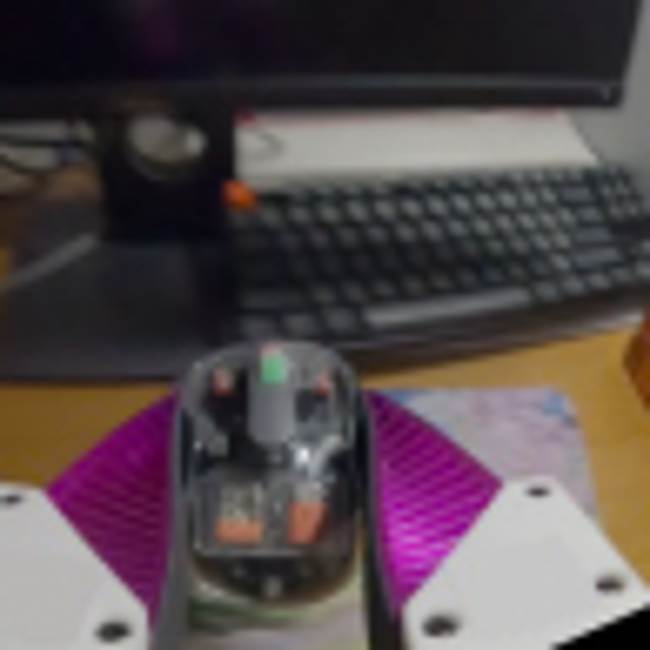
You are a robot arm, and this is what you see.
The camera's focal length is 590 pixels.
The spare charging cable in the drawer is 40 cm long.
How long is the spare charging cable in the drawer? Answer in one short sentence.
The spare charging cable is 40 cm long.
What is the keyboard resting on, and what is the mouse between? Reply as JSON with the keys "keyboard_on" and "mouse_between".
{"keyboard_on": "desk", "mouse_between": "purple gripper fingers"}
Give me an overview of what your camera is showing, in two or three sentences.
I see a blurry view of a wooden desk with a dark monitor on a stand at the back and a black keyboard beside it. In the foreground, a see-through computer mouse sits between my gripper's purple ribbed fingers, which have white parts attached. Part of a pale, patterned mat is visible on the desk behind the right finger.
Quick one: depth of point column 130, row 43?
About 22.6 centimeters.
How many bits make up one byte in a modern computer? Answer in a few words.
Eight bits.
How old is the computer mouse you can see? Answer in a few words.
Can't tell from the photo.
